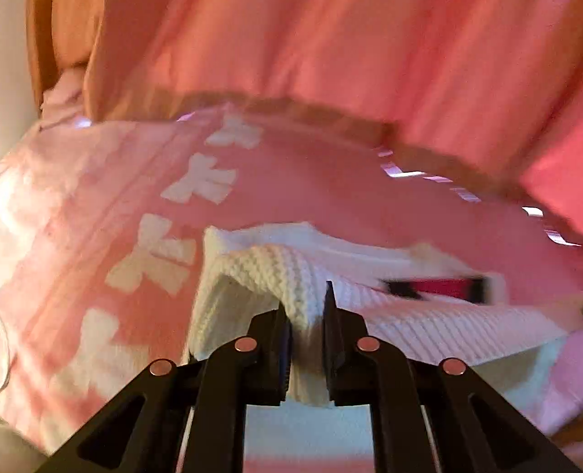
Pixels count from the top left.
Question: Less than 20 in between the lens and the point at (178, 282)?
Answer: yes

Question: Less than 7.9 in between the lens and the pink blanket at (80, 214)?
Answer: no

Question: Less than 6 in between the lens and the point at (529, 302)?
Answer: no

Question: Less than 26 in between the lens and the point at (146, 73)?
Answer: yes

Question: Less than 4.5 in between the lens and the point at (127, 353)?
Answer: no

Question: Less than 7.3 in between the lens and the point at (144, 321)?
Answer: no

